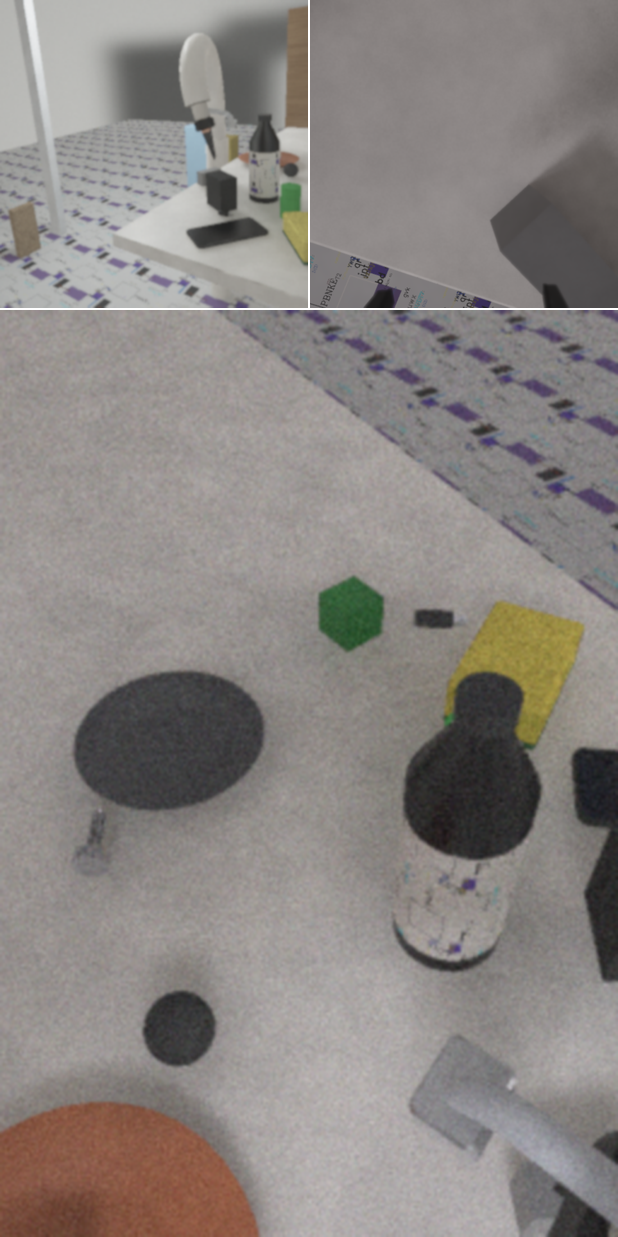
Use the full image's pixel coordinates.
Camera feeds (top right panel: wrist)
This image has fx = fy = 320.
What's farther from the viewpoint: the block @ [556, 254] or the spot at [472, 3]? spot at [472, 3]
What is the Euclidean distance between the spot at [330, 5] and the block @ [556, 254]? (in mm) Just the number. 129
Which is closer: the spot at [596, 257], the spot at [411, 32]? spot at [596, 257]
